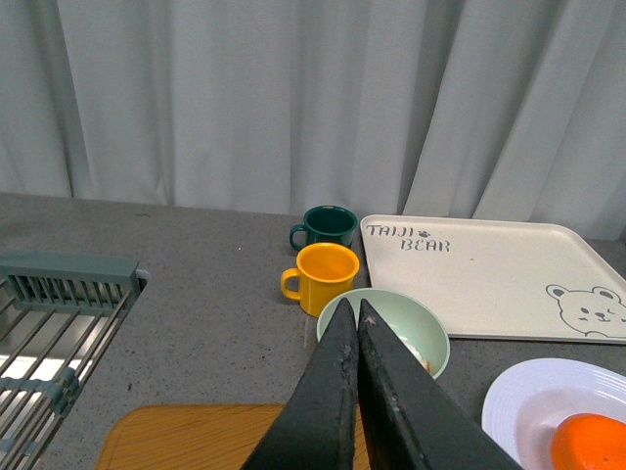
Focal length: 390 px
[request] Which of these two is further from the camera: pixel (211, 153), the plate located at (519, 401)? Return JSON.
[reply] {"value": "pixel (211, 153)"}
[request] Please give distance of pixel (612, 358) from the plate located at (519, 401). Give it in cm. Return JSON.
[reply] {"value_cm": 18.1}
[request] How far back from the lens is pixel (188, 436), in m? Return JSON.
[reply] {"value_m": 0.340}
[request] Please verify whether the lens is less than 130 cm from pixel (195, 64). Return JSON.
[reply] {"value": true}
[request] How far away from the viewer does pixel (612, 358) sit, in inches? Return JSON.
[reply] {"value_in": 18.3}
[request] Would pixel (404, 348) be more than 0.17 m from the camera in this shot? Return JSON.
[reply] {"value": false}
